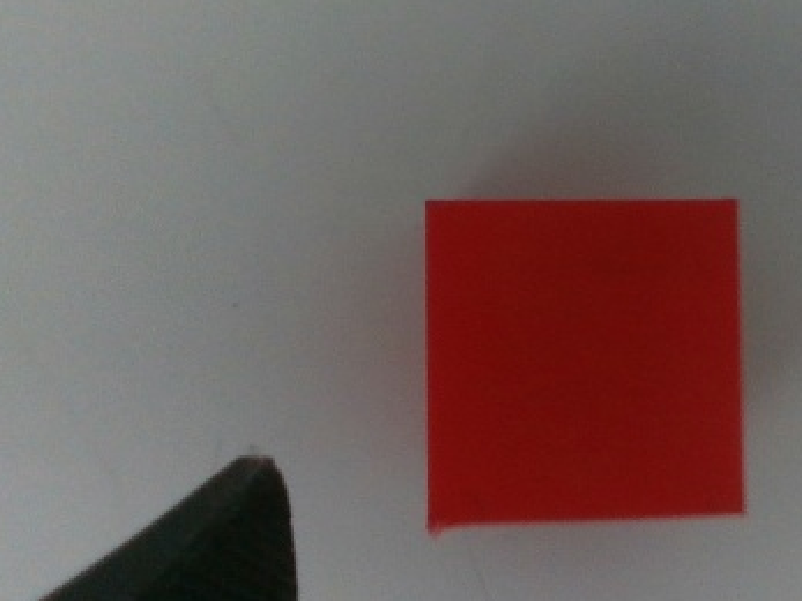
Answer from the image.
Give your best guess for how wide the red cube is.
About 1.8 in.
